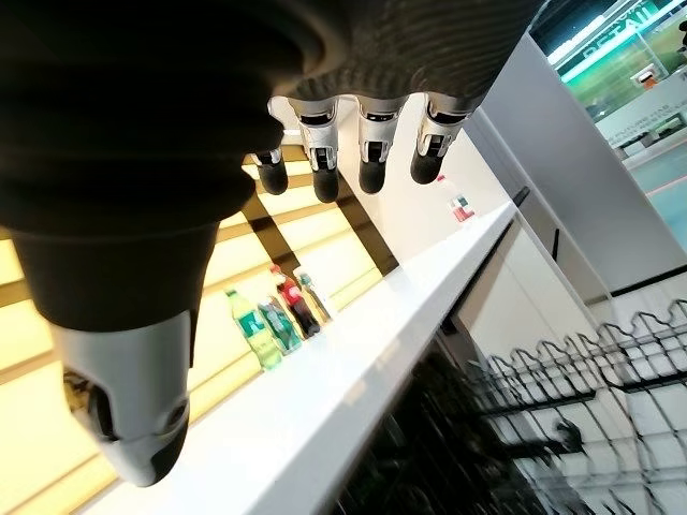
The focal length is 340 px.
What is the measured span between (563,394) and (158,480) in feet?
1.781

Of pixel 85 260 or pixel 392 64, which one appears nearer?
pixel 85 260

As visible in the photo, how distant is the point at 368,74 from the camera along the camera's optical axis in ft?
0.271

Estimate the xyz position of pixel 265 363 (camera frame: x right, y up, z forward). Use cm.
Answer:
(-14.8, -21.6, 81.6)

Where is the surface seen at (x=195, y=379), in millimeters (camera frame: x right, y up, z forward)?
(-304, -244, 785)

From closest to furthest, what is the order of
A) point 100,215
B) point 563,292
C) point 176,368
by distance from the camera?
point 100,215 → point 176,368 → point 563,292

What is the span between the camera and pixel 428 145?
15.9 centimetres

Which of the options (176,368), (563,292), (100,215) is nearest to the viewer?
(100,215)

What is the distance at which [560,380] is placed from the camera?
0.471 m

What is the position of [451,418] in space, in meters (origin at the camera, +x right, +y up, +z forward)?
(0.195, -0.229, 0.535)

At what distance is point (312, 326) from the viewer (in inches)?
34.42

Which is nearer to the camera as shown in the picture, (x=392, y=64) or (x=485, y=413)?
(x=392, y=64)

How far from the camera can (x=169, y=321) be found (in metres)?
0.069

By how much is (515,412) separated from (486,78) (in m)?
0.527

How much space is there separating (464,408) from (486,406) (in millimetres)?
33

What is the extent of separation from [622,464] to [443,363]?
0.241 m

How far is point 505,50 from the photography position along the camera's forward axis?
0.260 feet

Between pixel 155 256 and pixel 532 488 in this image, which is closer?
pixel 155 256

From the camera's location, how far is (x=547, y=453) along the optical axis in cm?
47.5

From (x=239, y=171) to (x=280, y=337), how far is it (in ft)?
2.656

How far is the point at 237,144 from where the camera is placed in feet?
0.204

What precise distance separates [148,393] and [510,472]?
0.585m

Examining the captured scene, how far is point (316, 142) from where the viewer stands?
0.540 feet
